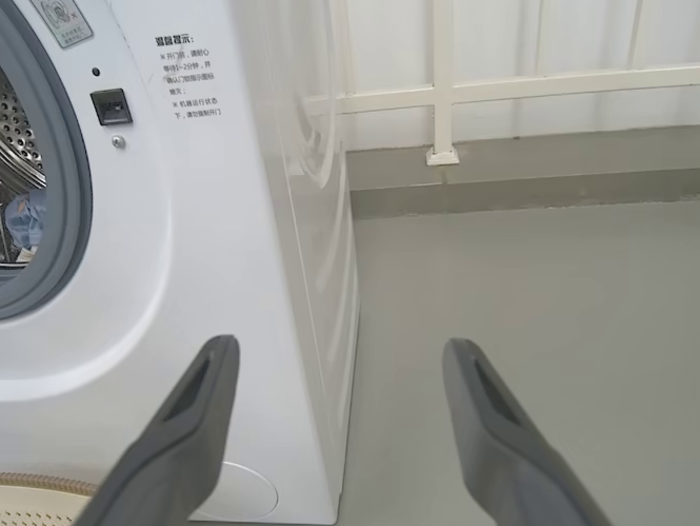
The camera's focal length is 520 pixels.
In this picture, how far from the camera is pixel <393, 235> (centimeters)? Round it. That's 103 cm.
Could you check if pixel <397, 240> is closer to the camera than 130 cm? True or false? True
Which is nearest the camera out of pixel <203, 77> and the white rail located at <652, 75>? Going with pixel <203, 77>.
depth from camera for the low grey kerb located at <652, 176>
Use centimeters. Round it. Estimated at 100 cm.
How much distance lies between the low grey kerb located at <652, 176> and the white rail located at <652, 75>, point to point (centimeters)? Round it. 20 cm or so.
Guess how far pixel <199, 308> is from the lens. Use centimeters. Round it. The camera is 38 cm from pixel <199, 308>.
